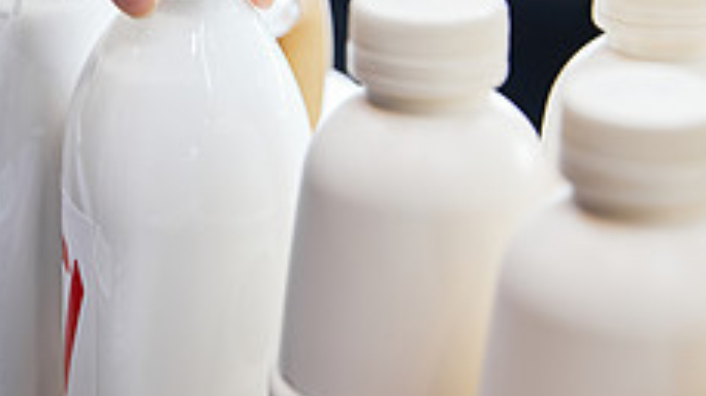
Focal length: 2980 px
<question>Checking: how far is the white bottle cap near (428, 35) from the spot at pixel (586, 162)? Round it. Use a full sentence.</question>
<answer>The white bottle cap near (428, 35) and the spot at pixel (586, 162) sit about 6 cm from each other.</answer>
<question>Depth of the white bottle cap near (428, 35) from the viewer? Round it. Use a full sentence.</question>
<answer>The white bottle cap near (428, 35) lies at roughly 79 cm from the camera.</answer>
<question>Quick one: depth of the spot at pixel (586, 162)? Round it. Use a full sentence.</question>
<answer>The estimated depth of the spot at pixel (586, 162) from the camera is 74 cm.</answer>
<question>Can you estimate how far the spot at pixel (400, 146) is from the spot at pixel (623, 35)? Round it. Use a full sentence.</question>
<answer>The real-world distance between the spot at pixel (623, 35) and the spot at pixel (400, 146) is approximately 10 cm.</answer>
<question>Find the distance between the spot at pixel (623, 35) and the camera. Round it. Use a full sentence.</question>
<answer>The estimated depth of the spot at pixel (623, 35) from the camera is 86 cm.</answer>
